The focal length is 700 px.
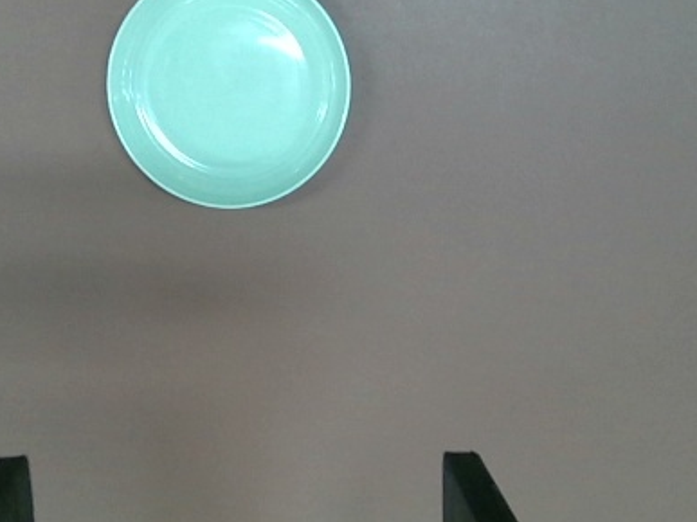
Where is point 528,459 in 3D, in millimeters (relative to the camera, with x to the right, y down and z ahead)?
(167, 185, 683)

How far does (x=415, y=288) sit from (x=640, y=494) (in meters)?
0.298

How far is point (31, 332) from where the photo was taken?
622 millimetres

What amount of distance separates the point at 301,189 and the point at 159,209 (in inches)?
4.97

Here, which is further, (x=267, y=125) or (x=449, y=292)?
(x=449, y=292)

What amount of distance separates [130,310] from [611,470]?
47.2 centimetres

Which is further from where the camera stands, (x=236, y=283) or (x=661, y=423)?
(x=661, y=423)

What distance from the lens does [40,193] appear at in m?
0.589

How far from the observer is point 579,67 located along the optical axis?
589mm

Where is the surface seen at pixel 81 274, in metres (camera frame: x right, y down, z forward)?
(-0.240, 0.012, 0.610)

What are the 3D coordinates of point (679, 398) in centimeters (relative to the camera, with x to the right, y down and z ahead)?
(30.1, 12.5, 67.5)

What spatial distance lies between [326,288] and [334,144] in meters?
0.134

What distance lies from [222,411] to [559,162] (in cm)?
37.5

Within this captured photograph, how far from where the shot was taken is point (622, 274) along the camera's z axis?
0.640 meters

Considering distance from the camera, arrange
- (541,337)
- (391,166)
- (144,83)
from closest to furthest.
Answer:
(144,83) → (391,166) → (541,337)

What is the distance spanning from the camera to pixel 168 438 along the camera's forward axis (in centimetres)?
65.7

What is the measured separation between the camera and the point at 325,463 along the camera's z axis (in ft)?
2.207

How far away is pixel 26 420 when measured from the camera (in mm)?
645

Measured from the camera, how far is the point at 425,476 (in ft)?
2.237

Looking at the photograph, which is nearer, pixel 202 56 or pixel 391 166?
pixel 202 56

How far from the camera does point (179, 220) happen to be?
60.2 centimetres

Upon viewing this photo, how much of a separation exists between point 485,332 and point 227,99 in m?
0.308

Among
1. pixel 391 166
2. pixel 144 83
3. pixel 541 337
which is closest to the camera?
pixel 144 83
